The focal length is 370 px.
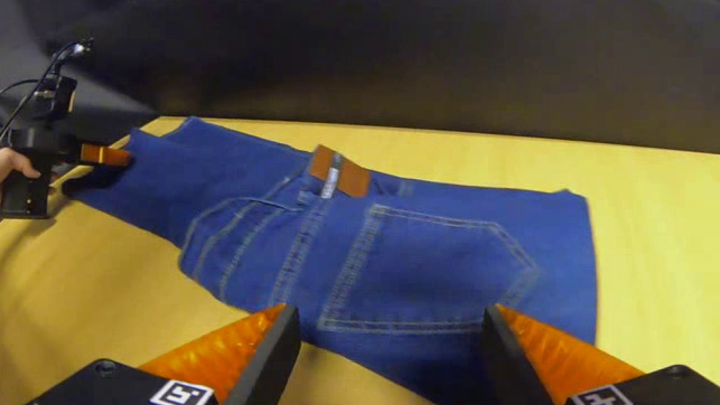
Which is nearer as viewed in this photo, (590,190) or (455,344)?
(455,344)

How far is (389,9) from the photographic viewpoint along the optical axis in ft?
1.149

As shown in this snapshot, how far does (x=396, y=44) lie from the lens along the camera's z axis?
385mm

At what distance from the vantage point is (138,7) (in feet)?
1.494

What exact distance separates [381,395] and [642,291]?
21.3 centimetres

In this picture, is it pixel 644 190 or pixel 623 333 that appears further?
pixel 644 190

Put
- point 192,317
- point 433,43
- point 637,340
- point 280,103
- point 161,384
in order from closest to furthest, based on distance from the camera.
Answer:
point 161,384 → point 637,340 → point 192,317 → point 433,43 → point 280,103

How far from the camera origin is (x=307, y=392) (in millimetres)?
200

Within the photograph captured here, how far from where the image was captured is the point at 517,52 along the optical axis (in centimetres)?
34.0

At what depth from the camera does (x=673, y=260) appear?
222mm

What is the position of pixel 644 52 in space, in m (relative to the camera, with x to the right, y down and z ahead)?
(0.317, -0.181, 0.272)

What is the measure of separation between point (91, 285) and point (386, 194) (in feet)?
1.102

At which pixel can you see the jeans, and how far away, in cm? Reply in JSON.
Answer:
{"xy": [381, 257], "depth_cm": 26.9}

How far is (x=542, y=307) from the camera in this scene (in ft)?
0.684

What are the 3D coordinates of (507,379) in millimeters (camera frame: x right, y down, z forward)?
(50, 73, 105)

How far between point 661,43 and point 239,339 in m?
0.473

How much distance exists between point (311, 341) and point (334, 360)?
22 millimetres

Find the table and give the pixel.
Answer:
(704, 290)

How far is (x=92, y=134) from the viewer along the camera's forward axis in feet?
2.905
